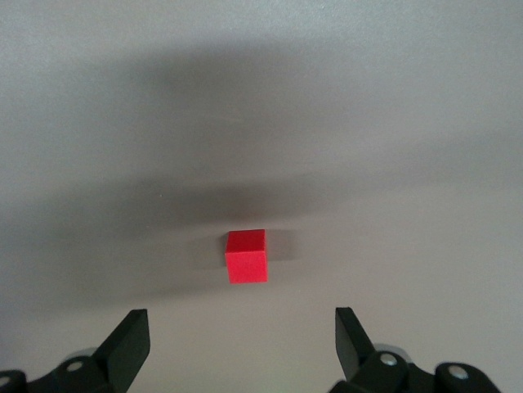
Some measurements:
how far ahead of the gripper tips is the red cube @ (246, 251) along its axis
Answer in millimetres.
112

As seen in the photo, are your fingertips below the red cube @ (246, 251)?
yes

